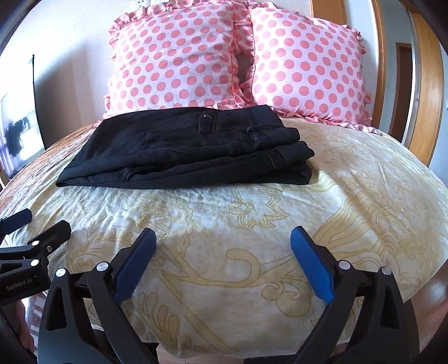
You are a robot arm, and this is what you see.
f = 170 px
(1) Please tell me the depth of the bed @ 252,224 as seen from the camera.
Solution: About 131mm.
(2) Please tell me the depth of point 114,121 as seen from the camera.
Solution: About 270mm.
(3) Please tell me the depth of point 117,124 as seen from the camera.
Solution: About 264mm.
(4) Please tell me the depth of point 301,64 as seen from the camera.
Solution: About 353mm.
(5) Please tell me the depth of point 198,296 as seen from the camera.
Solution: About 85mm.
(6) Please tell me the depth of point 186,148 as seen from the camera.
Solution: About 163mm.
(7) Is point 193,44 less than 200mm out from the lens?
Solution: No.
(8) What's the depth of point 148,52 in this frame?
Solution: About 394mm.
